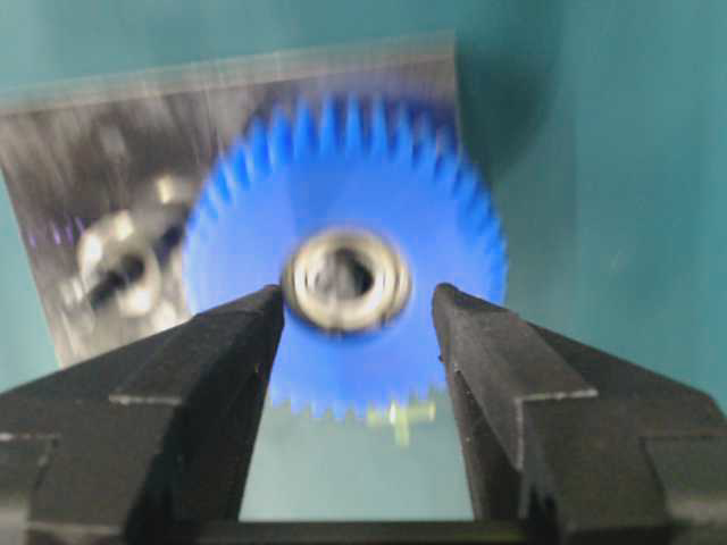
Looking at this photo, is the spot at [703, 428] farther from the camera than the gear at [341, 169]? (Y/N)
N
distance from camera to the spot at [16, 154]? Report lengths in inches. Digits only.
9.5
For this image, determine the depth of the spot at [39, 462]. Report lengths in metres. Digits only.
0.078
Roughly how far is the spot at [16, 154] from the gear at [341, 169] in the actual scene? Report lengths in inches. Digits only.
4.8
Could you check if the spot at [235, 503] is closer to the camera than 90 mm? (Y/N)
N
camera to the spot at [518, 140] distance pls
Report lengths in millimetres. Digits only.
247
